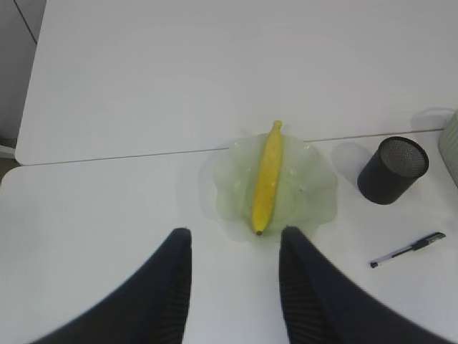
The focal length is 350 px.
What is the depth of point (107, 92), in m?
0.76
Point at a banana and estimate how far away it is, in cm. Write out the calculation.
Pixel: (270, 160)
Endpoints: (257, 234), (278, 120)
Size in pixels = sqrt((278 - 257)**2 + (234 - 120)**2) = 116 px
Physical size ~ 19.8 cm
Depth = focal length * physical size / size in pixels = 350 * 19.8 / 116 = 59.7 cm
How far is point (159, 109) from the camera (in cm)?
74.3
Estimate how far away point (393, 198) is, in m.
0.63
